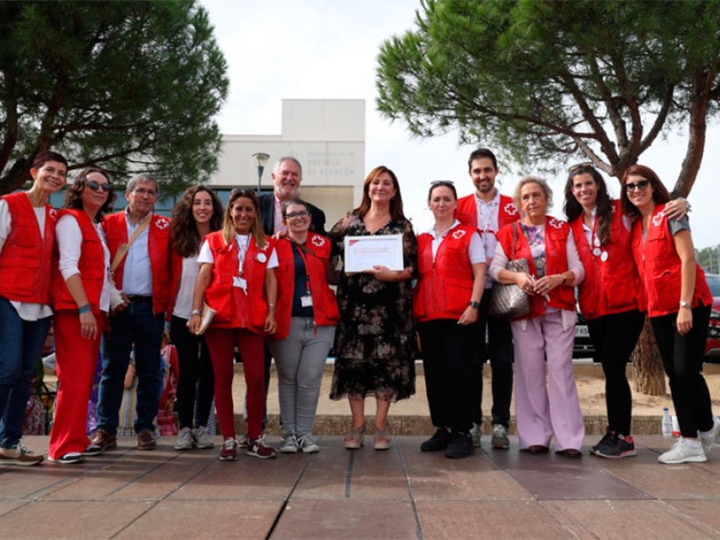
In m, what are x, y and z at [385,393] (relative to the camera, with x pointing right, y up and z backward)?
(0.17, -0.82, -4.07)

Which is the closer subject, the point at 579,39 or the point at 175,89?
the point at 579,39

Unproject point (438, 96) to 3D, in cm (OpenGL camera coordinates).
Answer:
(106, 234, -827)

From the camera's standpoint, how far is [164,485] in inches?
124

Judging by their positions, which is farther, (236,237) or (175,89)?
(175,89)

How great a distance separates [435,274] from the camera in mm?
4015

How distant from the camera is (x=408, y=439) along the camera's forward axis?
471 cm

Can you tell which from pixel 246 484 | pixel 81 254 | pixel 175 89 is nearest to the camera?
pixel 246 484

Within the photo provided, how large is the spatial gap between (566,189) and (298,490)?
8.76 ft

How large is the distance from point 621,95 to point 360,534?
280 inches

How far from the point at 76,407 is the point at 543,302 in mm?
2975

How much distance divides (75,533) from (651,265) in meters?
3.34

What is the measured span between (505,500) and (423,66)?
256 inches

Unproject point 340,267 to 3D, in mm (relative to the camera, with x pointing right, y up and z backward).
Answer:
(-134, 21, -4265)

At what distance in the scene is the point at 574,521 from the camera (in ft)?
8.24

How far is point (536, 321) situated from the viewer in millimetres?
4067

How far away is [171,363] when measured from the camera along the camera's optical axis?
18.2 feet

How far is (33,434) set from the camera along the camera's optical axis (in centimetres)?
499

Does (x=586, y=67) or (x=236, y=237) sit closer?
(x=236, y=237)

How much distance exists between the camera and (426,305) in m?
4.02

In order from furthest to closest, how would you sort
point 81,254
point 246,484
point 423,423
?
1. point 423,423
2. point 81,254
3. point 246,484

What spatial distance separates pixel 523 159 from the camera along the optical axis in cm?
933

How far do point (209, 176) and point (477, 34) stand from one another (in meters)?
5.68
